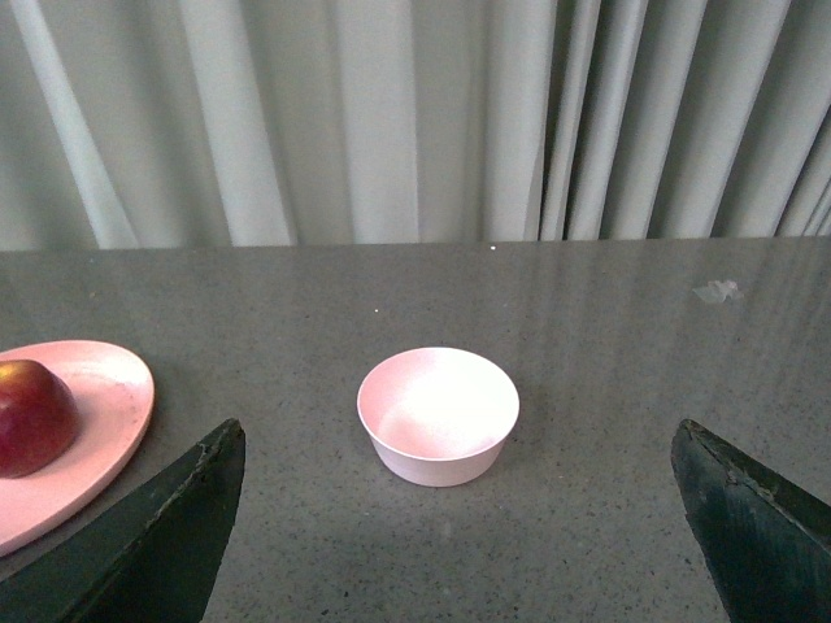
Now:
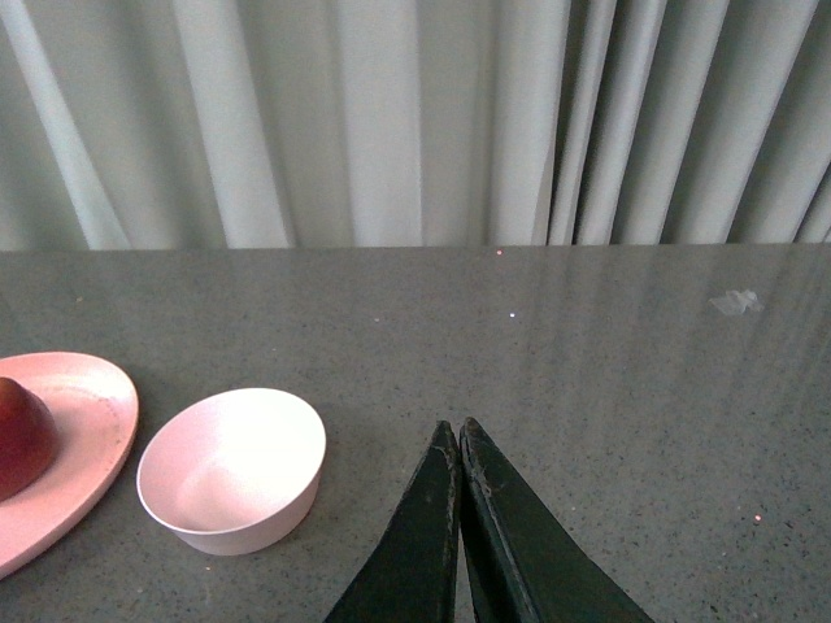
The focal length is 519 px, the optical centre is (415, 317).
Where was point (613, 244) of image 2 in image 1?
[602, 239]
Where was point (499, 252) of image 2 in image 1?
[492, 247]
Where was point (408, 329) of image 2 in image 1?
[406, 318]
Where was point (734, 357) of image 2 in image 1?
[714, 341]
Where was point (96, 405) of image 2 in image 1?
[113, 389]
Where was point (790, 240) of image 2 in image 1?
[770, 234]
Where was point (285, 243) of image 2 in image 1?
[287, 241]
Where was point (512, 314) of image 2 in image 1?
[505, 304]
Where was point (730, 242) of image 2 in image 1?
[713, 236]
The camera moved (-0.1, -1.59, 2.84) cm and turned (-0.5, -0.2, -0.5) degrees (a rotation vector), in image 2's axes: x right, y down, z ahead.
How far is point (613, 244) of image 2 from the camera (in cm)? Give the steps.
In image 1: (602, 239)
Lens distortion: small
With the camera's turn undone = (602, 239) rotated by (0.5, 0.2, 0.5) degrees = (605, 236)
Disparity in x = 605 - 613 = -8 px, too small to triangulate
Estimated depth ≈ 71.1 cm
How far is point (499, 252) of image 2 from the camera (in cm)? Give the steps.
In image 1: (492, 247)
Lens distortion: small
With the camera's turn undone = (492, 247) rotated by (0.5, 0.2, 0.5) degrees = (495, 243)
Disparity in y = 243 - 252 = -9 px, too small to triangulate
Estimated depth ≈ 68.9 cm
